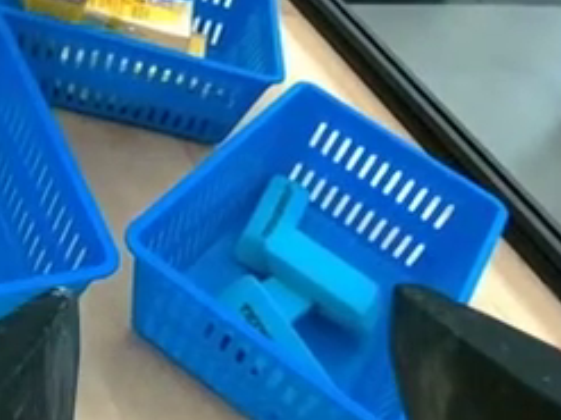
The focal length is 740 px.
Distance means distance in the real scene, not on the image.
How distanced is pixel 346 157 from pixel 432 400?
0.275 meters

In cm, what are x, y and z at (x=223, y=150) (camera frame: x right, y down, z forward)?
(-2.4, -2.4, 30.1)

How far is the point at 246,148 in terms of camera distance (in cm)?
32.2

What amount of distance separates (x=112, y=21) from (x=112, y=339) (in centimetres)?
17.4

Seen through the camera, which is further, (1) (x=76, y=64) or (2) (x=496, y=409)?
(1) (x=76, y=64)

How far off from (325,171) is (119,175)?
10.3 centimetres

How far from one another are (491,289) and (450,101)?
2.261 metres

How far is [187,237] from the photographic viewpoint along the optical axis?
1.004 feet

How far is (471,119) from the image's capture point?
2.532 meters

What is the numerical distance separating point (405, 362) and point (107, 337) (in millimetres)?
205

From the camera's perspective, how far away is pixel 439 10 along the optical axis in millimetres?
3040

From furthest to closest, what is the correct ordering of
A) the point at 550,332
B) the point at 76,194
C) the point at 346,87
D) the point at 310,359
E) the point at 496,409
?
the point at 346,87
the point at 550,332
the point at 310,359
the point at 76,194
the point at 496,409

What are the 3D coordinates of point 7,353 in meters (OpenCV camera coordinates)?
(-0.030, 0.016, 0.077)

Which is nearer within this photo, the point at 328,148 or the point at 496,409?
the point at 496,409

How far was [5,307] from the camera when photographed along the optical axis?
22.9 centimetres

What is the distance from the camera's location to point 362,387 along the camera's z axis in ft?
0.995

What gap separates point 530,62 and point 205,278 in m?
2.895

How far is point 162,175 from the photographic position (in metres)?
0.366

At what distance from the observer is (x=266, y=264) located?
1.077ft

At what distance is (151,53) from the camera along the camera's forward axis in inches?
13.49

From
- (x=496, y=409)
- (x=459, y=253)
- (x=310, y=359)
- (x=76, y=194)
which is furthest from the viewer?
(x=459, y=253)

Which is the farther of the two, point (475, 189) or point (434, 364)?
point (475, 189)

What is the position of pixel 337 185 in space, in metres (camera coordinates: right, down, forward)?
(0.027, -0.013, 0.374)
